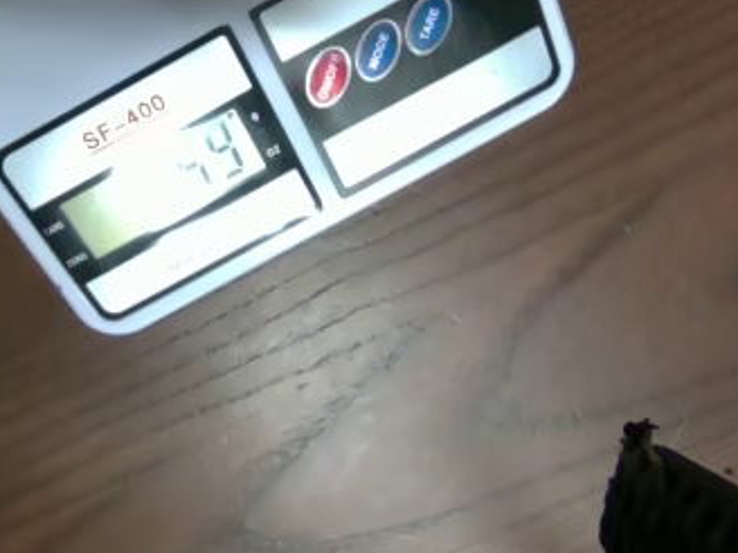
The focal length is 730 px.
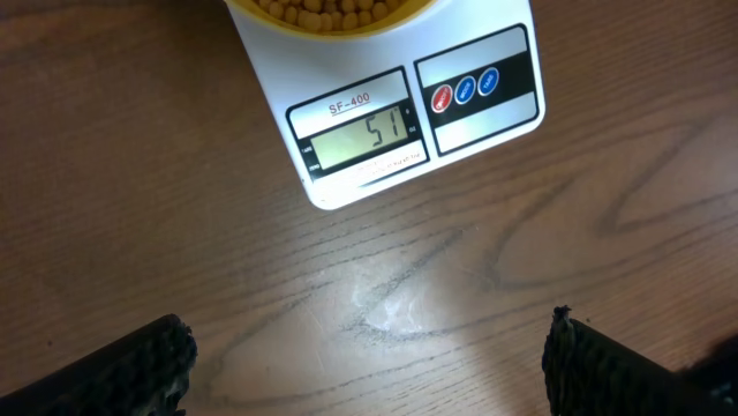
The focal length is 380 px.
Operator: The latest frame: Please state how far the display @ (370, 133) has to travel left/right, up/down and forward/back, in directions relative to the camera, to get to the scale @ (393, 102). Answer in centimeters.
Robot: 1.3 centimetres right, then 1.6 centimetres up, then 0.3 centimetres back
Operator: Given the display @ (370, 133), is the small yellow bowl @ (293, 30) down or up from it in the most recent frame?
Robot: up
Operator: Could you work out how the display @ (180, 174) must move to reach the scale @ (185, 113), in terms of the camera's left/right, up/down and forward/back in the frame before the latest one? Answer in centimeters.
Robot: 0.2 centimetres right, then 1.5 centimetres up, then 0.6 centimetres back
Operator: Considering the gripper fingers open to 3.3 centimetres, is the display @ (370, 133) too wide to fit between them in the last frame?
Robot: nope
